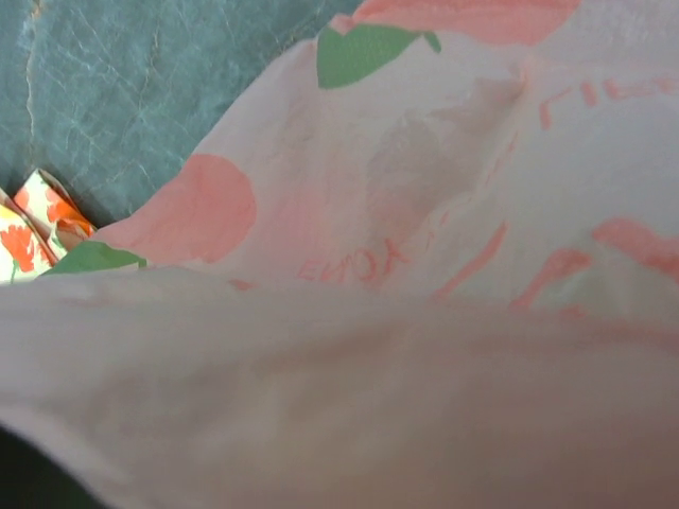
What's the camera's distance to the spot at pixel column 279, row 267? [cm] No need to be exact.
It's about 17cm away.

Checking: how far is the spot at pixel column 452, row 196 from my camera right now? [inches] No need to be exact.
6in, roughly.

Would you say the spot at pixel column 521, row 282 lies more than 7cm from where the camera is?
yes

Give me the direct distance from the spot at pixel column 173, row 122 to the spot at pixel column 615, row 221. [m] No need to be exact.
Estimated: 0.20m.

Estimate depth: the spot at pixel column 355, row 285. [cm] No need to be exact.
Around 16cm.

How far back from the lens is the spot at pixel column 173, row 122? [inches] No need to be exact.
About 8in from the camera.

